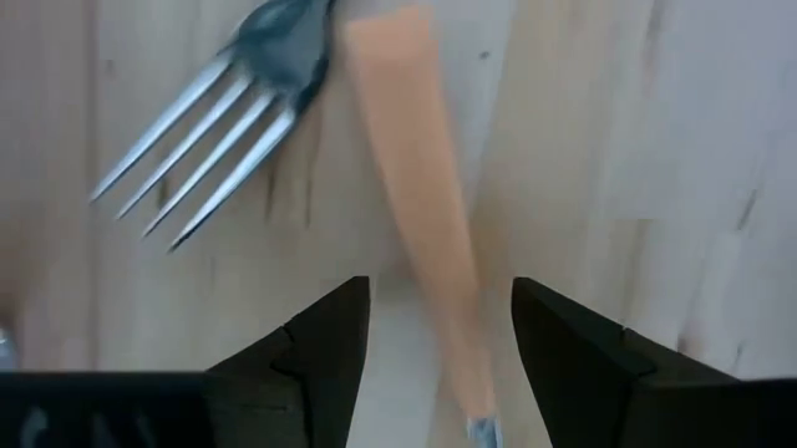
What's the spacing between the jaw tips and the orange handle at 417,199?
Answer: 0.026 meters
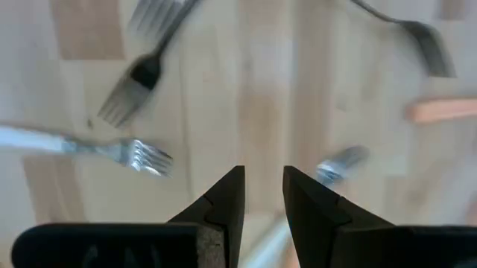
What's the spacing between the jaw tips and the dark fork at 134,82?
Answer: 0.140 meters
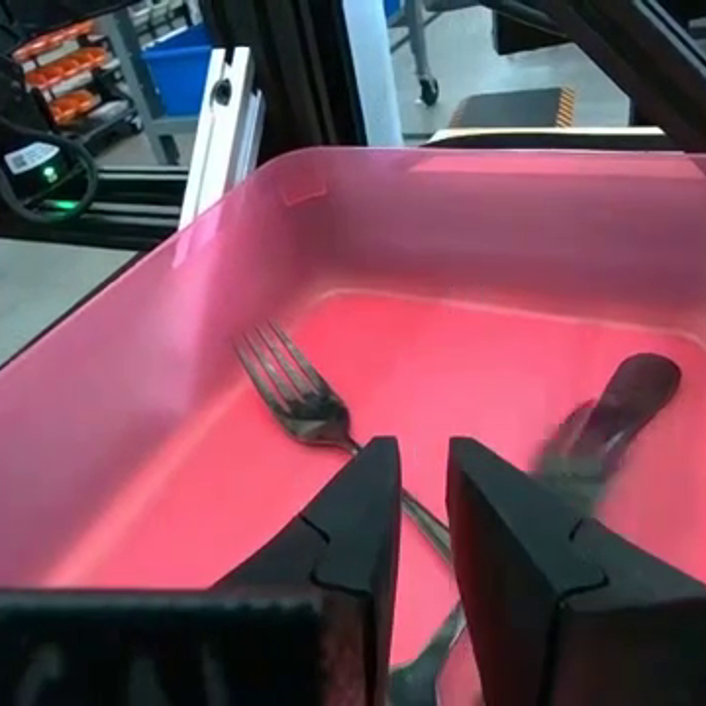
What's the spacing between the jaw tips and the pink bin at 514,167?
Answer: 0.154 meters
